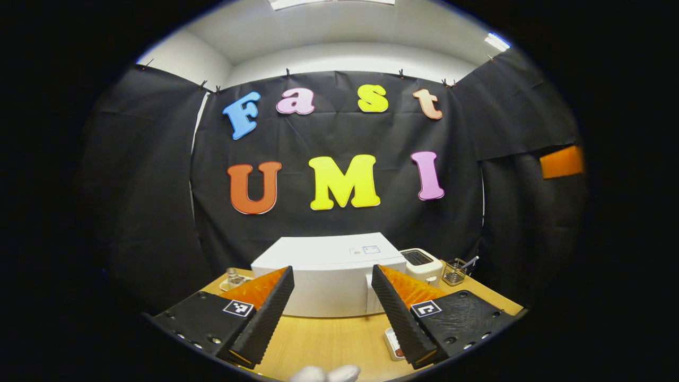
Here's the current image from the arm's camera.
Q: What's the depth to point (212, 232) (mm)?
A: 724
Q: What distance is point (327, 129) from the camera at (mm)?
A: 831
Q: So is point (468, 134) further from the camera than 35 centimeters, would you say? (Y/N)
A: Y
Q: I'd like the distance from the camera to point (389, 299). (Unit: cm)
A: 9.6
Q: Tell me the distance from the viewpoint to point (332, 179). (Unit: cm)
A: 82.7
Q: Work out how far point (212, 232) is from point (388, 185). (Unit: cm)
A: 100.0
